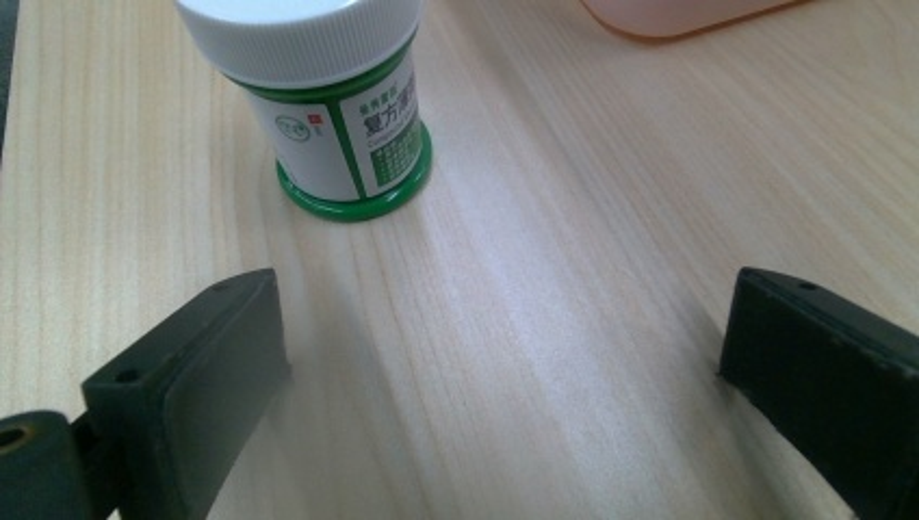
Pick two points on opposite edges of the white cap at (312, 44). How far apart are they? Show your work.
Real size ≈ 3.2 cm
Edge pixels: (198, 44), (404, 44)
Apparent size = 404 - 198 = 206 px
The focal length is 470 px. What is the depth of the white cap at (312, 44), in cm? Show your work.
Distance from the camera = focal length × real size / apparent size = 470 × 3.2 / 206 = 7.3 cm
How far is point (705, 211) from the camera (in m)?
0.116
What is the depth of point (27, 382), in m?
0.098
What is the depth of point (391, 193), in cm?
11.4
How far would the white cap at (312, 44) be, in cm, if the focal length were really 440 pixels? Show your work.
Distance from the camera = focal length × real size / apparent size = 440 × 3.2 / 206 = 6.8 cm
